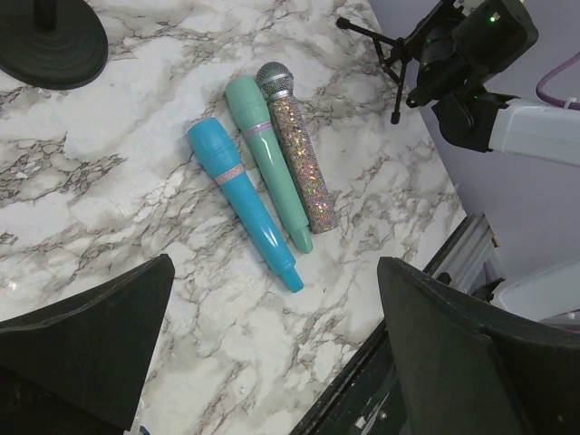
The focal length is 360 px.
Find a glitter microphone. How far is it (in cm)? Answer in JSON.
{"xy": [275, 81], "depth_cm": 44.9}
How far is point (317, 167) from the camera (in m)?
0.478
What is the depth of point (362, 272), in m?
0.547
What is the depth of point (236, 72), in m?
0.470
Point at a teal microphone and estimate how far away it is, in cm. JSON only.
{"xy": [248, 108], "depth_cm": 42.7}
